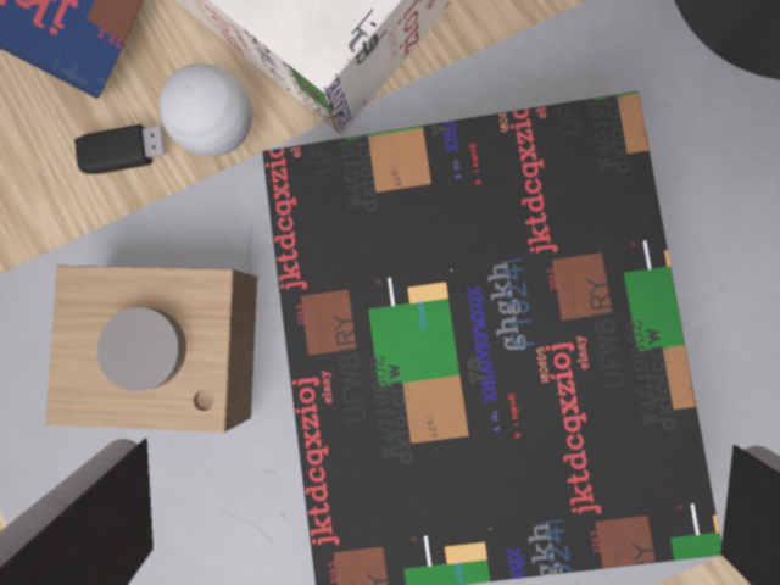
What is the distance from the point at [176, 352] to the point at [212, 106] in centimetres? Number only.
10.4
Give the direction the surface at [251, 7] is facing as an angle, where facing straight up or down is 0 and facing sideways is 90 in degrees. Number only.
0
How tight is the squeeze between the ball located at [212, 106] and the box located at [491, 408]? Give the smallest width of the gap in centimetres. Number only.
2.1
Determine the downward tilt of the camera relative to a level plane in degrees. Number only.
85
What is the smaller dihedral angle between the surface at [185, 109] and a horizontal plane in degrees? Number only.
21
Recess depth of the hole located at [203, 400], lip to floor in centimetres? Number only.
0.4
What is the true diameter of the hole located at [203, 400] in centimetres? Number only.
0.9
